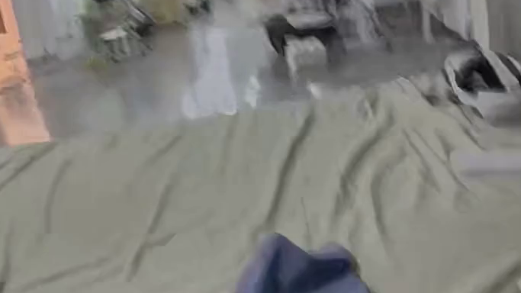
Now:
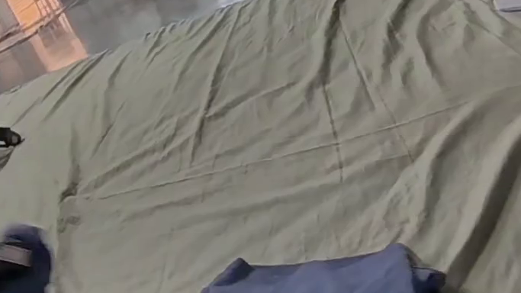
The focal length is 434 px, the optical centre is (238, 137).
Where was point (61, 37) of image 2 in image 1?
[22, 103]
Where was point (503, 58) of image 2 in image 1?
[453, 224]
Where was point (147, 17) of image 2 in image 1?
[110, 101]
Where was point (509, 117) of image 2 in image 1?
[451, 290]
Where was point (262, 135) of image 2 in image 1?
[200, 274]
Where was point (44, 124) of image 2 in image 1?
out of view
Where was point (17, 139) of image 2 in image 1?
out of view
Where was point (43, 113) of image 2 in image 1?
out of view
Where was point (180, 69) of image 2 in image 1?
[129, 179]
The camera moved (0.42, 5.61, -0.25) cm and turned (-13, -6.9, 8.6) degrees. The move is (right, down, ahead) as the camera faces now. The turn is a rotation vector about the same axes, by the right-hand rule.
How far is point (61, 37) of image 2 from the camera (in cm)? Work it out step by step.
In image 1: (22, 103)
Lens distortion: too large to triangulate
Depth by eye ≈ 485.5 cm
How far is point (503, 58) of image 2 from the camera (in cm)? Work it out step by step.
In image 1: (453, 224)
Lens distortion: too large to triangulate
Depth by eye ≈ 52.3 cm
